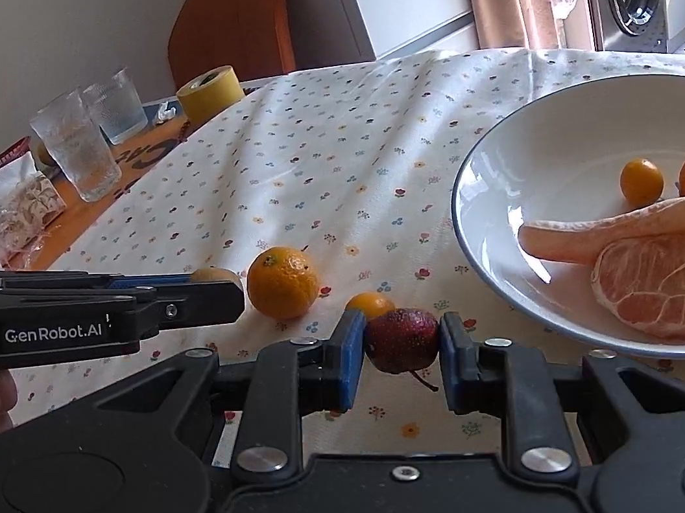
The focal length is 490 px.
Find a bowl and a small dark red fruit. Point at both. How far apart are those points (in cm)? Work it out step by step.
Bowl: pixel (521, 166), depth ≈ 26.3 cm
Small dark red fruit: pixel (403, 339), depth ≈ 12.3 cm
Offset across the image ≈ 8.6 cm
Depth offset = 26.3 - 12.3 = 14.0 cm
Total distance = √(offset across the image² + depth offset²) = √(8.6² + 14.0²) = 16.4 cm
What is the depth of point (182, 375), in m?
0.080
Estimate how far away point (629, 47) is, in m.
1.647
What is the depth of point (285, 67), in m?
1.038
